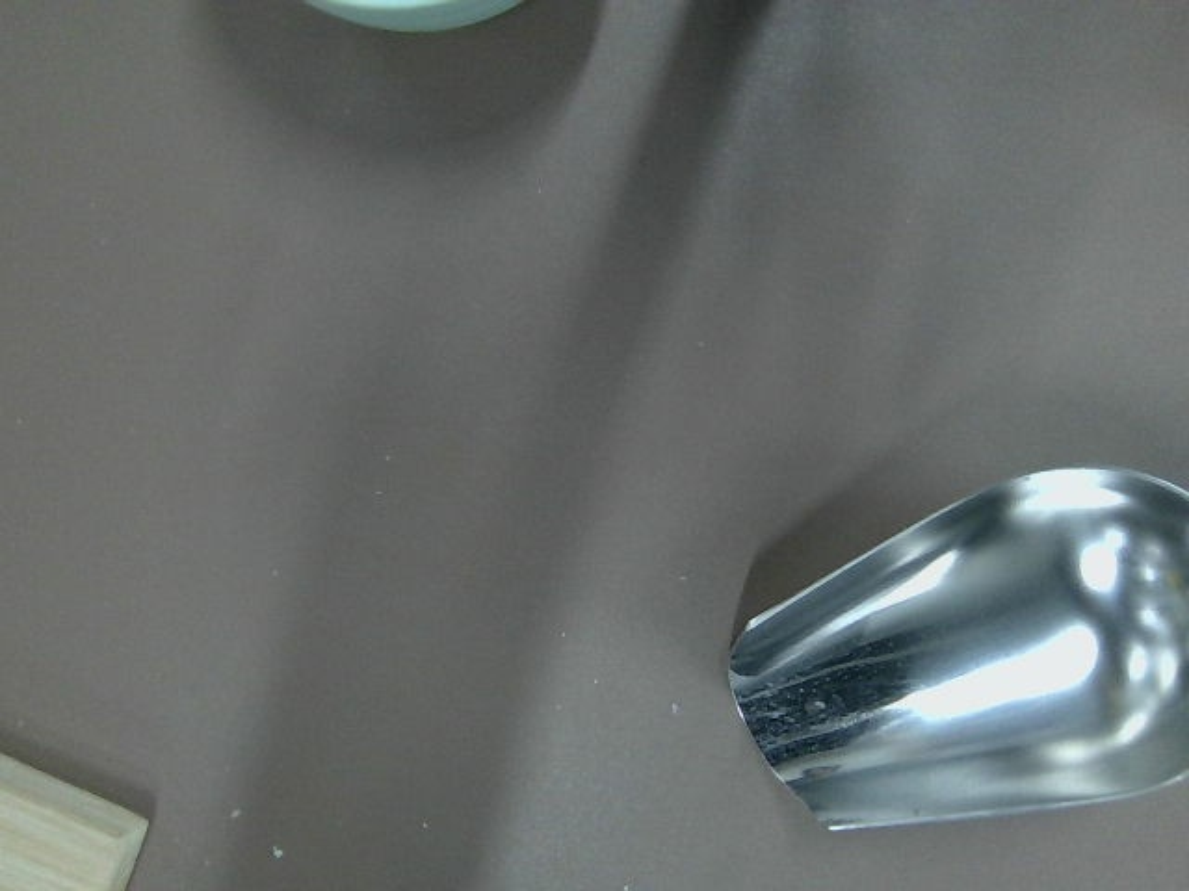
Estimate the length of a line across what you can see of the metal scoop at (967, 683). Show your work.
Physical size ≈ 9.5 cm
Edges: (950, 506), (981, 814)
Size in pixels = sqrt((981 - 950)^2 + (814 - 506)^2) = 310 px
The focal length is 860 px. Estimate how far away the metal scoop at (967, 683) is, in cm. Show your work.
Depth = focal length * physical size / size in pixels = 860 * 9.5 / 310 = 26.4 cm
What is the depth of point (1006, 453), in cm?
27.6
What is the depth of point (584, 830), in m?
0.28
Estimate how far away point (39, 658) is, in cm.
29.2
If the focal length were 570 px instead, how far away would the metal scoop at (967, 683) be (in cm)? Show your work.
Depth = focal length * physical size / size in pixels = 570 * 9.5 / 310 = 17.5 cm
